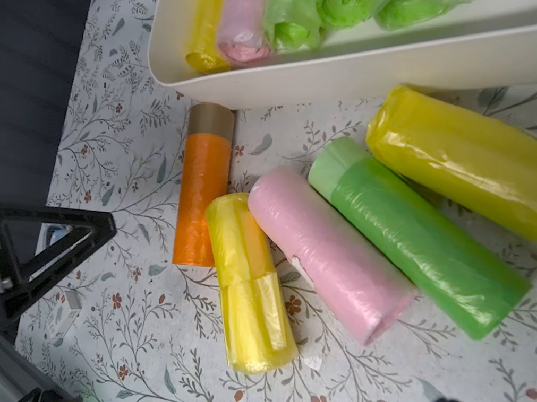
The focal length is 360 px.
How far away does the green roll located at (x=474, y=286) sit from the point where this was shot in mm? 192 millimeters.
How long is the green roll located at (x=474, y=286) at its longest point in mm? 143 millimeters.
